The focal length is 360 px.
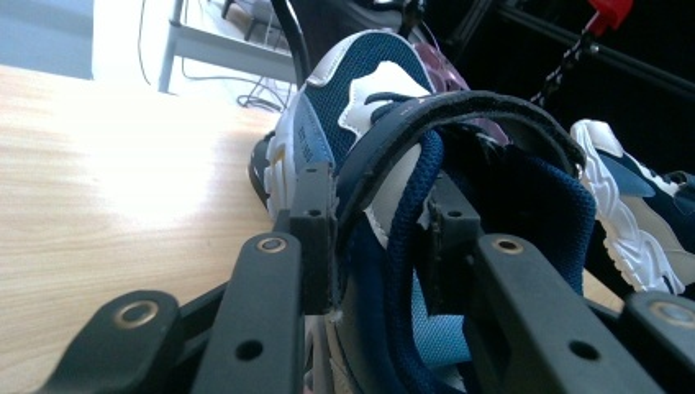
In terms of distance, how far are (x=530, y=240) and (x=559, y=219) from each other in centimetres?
1.2

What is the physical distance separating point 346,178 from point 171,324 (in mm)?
56

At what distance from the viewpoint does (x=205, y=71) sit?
7.370 ft

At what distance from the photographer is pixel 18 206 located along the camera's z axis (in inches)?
10.23

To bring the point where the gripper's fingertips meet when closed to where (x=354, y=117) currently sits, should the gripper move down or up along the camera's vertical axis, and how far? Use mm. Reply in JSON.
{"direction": "up", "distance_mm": 39}

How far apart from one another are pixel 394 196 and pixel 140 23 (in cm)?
202.4

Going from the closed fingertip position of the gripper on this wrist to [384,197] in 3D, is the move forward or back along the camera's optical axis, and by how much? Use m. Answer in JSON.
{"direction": "back", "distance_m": 0.020}

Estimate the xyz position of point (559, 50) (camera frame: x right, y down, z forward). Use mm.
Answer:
(811, -553, 1333)

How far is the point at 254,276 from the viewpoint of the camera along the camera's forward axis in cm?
6.6

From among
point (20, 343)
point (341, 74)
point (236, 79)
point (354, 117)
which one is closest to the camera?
point (354, 117)

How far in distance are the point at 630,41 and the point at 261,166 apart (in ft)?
4.752

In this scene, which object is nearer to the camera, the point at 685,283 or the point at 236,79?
the point at 685,283

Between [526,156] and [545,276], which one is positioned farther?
[526,156]

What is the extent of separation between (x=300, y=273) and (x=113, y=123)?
41.3 cm

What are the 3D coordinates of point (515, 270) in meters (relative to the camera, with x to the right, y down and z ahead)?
(0.032, 0.014, 0.066)

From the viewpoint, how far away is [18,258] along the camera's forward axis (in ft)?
0.754

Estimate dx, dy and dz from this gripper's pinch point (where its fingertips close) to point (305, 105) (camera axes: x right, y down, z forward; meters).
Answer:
(-0.029, -0.047, 0.047)

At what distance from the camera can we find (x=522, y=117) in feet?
0.315

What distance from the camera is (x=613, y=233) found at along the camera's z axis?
1.296 ft

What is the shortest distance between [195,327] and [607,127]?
491mm

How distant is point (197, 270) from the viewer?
0.281 m

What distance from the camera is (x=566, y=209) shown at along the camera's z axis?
98 millimetres

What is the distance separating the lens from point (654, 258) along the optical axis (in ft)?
1.225

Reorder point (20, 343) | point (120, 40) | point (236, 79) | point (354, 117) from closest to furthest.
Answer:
point (354, 117), point (20, 343), point (120, 40), point (236, 79)

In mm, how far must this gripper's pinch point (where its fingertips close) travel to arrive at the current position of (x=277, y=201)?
65

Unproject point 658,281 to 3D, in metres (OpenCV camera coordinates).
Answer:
(0.329, 0.090, 0.370)

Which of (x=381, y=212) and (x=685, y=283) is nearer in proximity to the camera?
(x=381, y=212)
